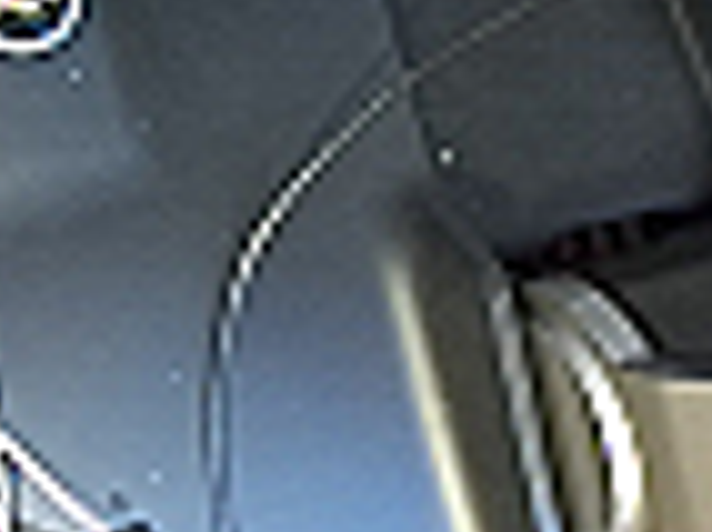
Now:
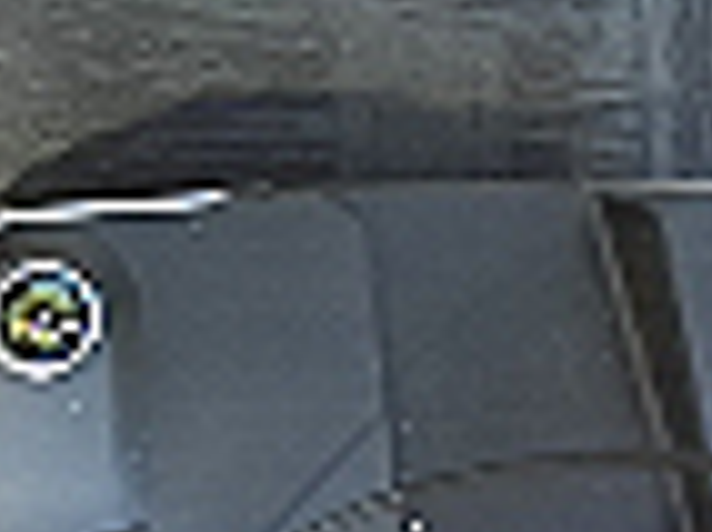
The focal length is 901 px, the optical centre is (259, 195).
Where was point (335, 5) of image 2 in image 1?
out of view
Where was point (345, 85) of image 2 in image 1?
out of view
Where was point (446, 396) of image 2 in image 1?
[459, 33]
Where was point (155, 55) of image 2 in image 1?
out of view
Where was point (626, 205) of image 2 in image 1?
out of view
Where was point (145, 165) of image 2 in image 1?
out of view
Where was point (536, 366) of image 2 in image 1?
out of view
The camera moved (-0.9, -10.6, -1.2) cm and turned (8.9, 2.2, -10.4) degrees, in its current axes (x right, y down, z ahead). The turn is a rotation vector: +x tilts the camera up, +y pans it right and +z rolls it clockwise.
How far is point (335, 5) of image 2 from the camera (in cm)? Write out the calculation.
In image 1: out of view, so can't triangulate
Depth ≈ 79.8 cm
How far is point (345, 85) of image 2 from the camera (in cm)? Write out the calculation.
In image 1: out of view, so can't triangulate
Depth ≈ 79.0 cm
